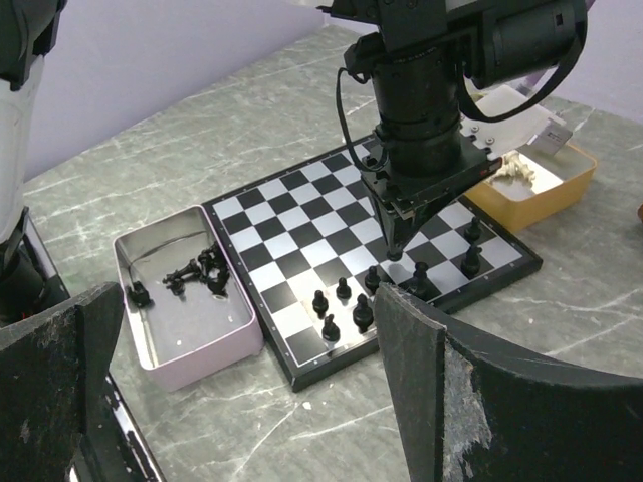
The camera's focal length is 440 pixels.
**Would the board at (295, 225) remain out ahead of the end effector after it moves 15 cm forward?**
Yes.

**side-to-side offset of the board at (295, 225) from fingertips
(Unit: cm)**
right: 4.3

